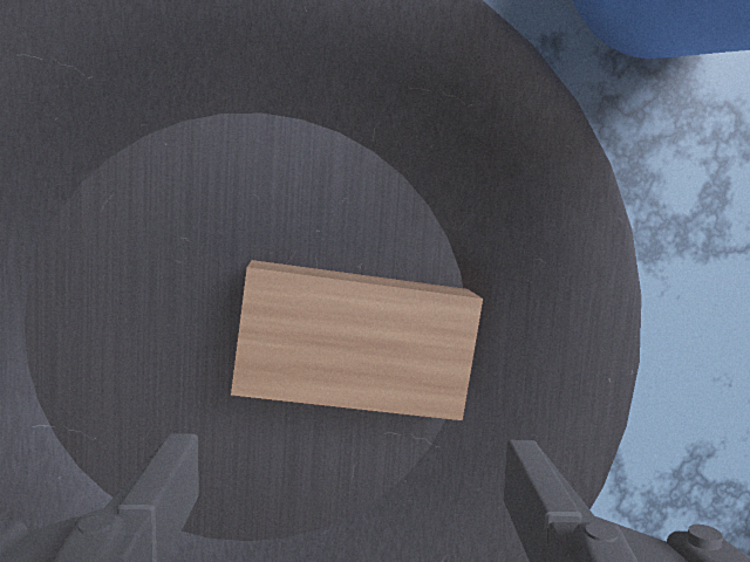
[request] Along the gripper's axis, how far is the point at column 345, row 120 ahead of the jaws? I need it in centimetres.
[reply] 8.0
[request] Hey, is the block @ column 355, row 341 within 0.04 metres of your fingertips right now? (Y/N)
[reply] N
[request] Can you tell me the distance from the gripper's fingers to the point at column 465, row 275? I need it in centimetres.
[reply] 9.2
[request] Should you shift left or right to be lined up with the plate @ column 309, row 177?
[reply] left
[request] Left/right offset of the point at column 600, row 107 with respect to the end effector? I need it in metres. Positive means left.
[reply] -0.077
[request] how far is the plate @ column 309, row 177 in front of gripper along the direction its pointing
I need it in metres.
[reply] 0.080
